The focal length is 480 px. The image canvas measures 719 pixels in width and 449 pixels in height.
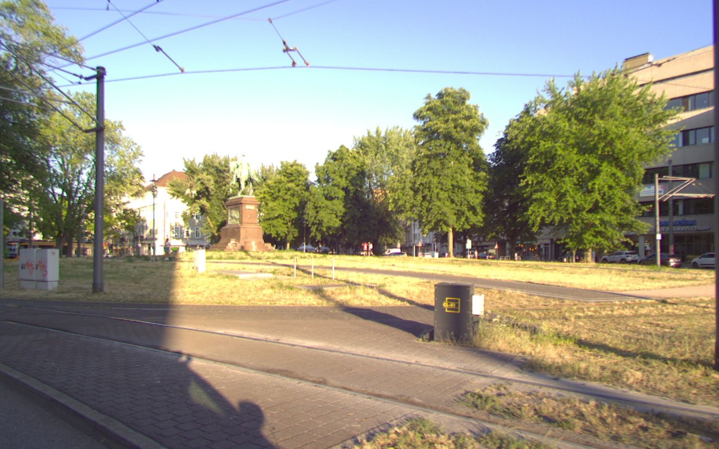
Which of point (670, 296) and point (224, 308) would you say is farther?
point (670, 296)

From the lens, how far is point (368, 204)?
65411 mm

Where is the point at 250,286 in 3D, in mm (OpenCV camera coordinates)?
(-3803, 2107, 16580)

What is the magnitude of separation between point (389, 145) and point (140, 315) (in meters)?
61.5

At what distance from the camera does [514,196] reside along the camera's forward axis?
154 ft

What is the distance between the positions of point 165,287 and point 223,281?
2.39m

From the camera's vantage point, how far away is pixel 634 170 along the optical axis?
38058mm

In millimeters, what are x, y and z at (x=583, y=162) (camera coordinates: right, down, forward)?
(17387, -4696, 37674)

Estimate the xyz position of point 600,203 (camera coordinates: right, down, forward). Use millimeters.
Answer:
(19955, -1687, 40142)

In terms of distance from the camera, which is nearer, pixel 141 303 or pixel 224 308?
pixel 224 308

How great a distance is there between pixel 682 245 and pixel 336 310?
64970mm

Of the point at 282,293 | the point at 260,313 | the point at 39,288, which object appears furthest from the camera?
the point at 39,288

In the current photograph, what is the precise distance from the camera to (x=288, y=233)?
73607 millimetres

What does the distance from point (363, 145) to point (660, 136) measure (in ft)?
143

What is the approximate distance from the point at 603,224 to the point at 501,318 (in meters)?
35.3

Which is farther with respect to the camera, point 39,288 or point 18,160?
point 18,160

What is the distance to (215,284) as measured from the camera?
18.0 meters

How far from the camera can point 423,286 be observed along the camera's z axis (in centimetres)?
1735

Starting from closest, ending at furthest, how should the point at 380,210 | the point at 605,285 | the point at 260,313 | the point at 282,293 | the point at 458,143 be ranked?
the point at 260,313, the point at 282,293, the point at 605,285, the point at 458,143, the point at 380,210

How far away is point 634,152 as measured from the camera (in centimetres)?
3662

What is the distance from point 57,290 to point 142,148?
192ft

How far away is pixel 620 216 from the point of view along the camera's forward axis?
4047cm

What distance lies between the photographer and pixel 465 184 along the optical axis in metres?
44.9
